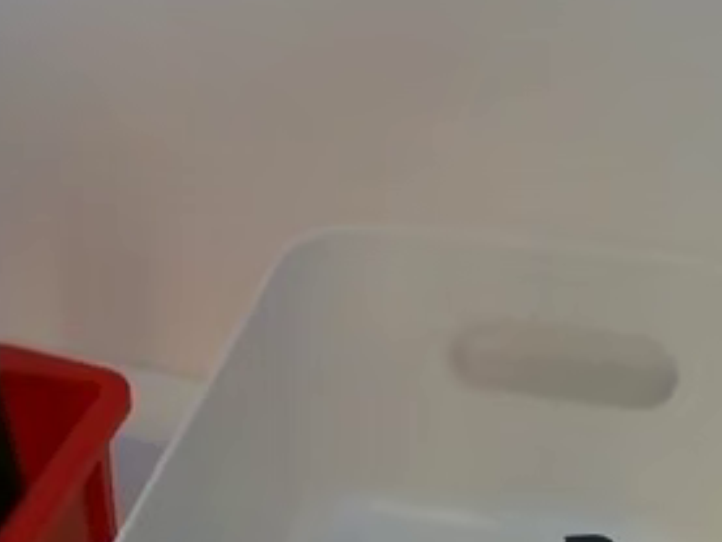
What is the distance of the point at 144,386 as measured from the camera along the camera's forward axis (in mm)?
465

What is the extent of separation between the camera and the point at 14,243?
17.96 inches

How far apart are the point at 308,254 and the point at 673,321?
122 mm

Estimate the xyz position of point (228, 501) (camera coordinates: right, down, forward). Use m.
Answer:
(-0.039, 0.067, 0.298)

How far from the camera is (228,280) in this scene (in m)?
0.439

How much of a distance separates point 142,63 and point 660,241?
0.208 metres

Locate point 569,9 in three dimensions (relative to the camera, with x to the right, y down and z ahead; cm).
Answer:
(7.0, -8.9, 34.8)

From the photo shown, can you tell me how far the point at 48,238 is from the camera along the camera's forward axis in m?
0.451

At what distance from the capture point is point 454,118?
377 millimetres

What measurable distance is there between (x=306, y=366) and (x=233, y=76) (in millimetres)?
116

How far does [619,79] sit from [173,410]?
0.769 ft

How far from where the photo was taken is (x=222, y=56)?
0.386 metres

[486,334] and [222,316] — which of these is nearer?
[486,334]

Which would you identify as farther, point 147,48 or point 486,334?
point 147,48

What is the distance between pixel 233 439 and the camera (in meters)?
0.297

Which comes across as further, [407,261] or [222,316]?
[222,316]

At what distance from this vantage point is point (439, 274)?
0.350m

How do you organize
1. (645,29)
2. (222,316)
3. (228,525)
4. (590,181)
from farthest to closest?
(222,316)
(590,181)
(645,29)
(228,525)

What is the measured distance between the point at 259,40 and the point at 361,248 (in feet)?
0.301

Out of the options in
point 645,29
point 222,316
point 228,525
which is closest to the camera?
point 228,525

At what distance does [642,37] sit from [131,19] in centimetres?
18.7

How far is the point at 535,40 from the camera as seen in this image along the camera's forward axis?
356 millimetres

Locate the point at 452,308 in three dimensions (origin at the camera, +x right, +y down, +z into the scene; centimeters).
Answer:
(3.1, 1.3, 35.5)
